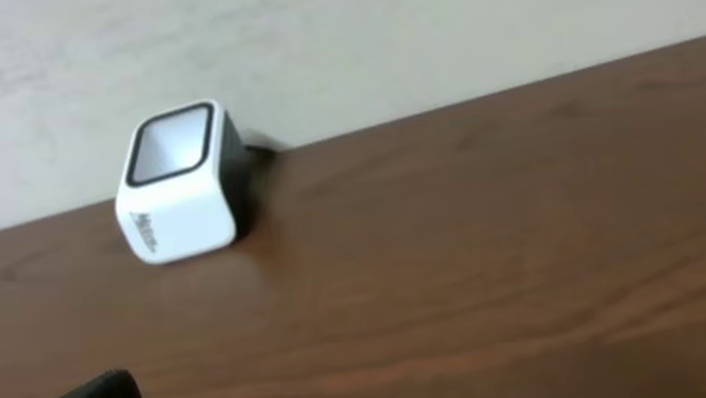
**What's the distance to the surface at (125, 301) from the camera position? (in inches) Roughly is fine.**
20 inches

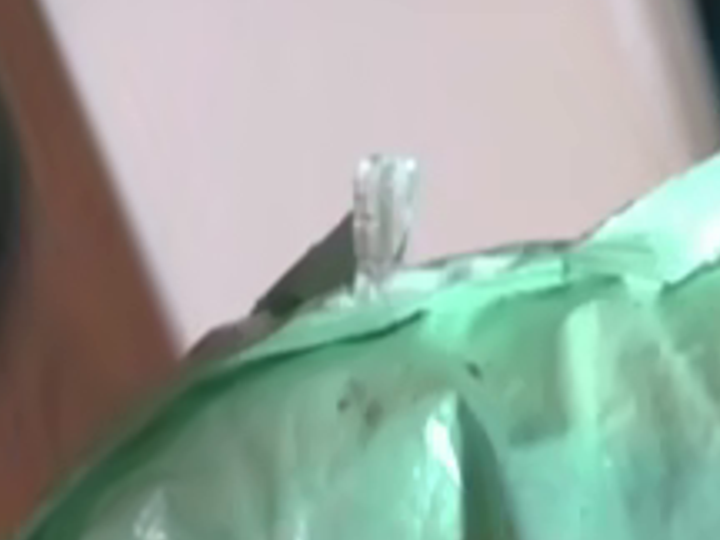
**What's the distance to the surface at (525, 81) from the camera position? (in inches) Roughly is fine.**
23 inches

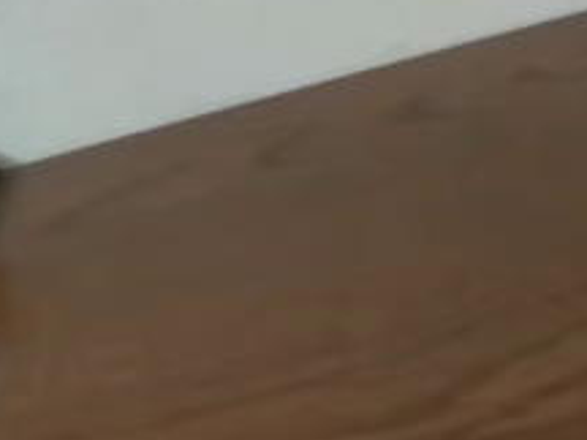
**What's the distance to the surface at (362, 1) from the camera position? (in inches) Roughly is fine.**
23 inches

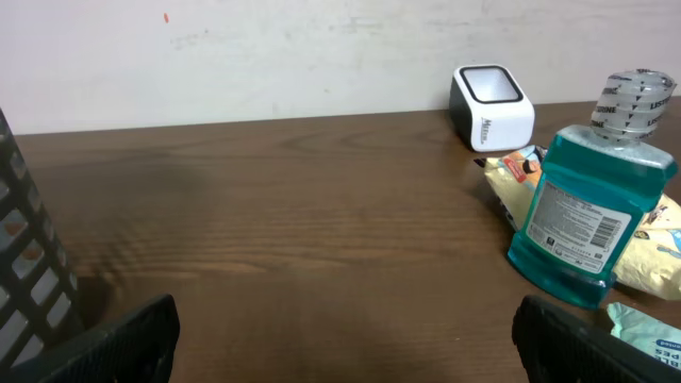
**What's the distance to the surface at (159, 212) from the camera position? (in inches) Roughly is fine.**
15 inches

